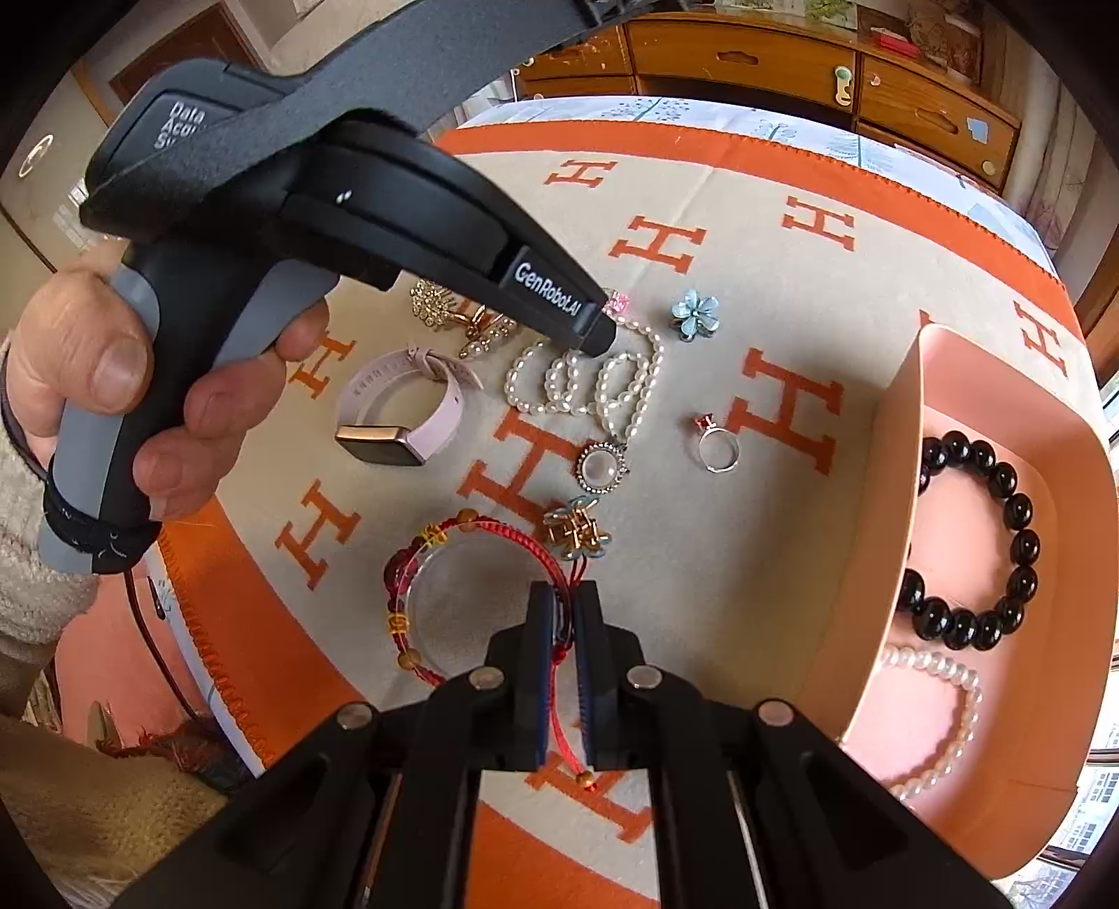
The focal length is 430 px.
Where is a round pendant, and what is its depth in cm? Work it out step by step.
Location: (600, 468)
Endpoints: (595, 441), (606, 493)
Span in the image = sqrt((606 - 595)**2 + (493 - 441)**2) = 53 px
Physical span ~ 2.1 cm
Distance from the camera = focal length * physical span / span in the image = 430 * 2.1 / 53 = 17.0 cm
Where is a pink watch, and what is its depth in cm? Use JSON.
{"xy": [398, 446], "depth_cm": 16.8}
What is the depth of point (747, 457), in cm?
14.9
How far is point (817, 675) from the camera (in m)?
0.10
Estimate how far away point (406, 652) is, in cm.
12.4
